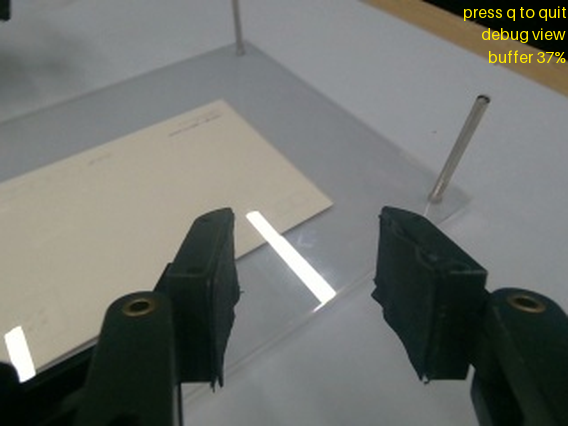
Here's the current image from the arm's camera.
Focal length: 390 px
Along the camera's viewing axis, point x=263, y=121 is 11.1 in out.
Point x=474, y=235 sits 8.6 in from the camera.
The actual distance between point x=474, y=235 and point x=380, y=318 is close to 3.1 in.
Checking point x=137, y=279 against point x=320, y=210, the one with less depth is point x=137, y=279.
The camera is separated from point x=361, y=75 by 12.8 in.
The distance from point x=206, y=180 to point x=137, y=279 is 3.0 in.
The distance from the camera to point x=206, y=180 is 9.6 in.
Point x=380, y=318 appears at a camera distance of 7.3 in.
